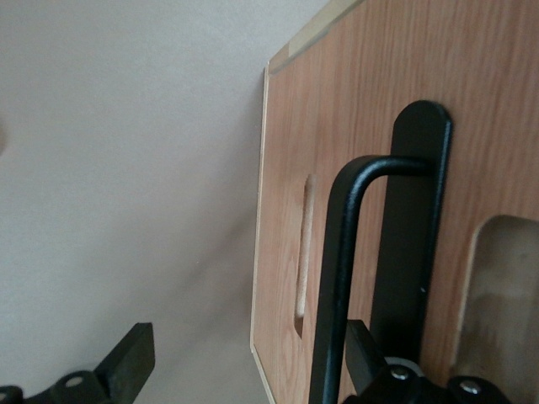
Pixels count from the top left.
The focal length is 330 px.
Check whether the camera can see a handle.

Yes

